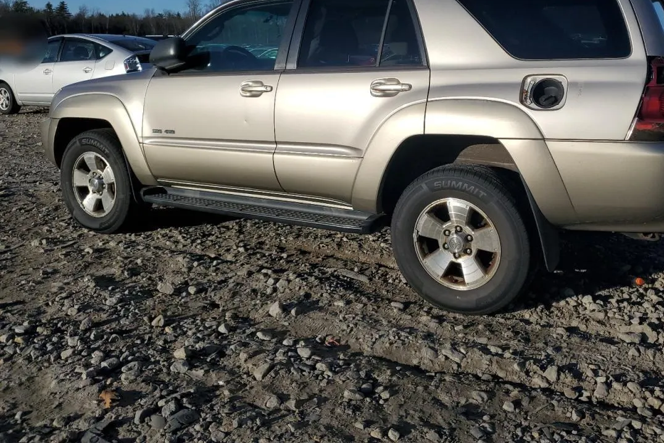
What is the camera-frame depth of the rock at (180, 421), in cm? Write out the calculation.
Edges: (166, 428), (198, 413)
Physical span across the view ≈ 14.3 cm
Span in pixels = sqrt((198 - 166)^2 + (428 - 413)^2) = 35 px
Focal length ≈ 640 px
Distance from the camera = focal length * physical span / span in pixels = 640 * 14.3 / 35 = 261.5 cm
